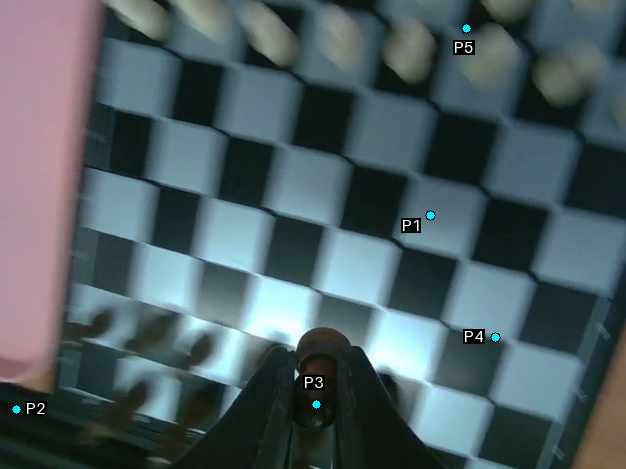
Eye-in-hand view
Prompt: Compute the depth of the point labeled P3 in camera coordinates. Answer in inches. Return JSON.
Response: {"estimate_in": 3.2}

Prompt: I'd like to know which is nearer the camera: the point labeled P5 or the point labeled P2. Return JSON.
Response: {"estimate": "point labeled P5"}

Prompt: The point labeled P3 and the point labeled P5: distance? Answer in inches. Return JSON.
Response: {"estimate_in": 6.4}

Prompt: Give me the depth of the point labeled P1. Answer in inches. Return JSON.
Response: {"estimate_in": 6.9}

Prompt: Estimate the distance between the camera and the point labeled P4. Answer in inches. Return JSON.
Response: {"estimate_in": 7.1}

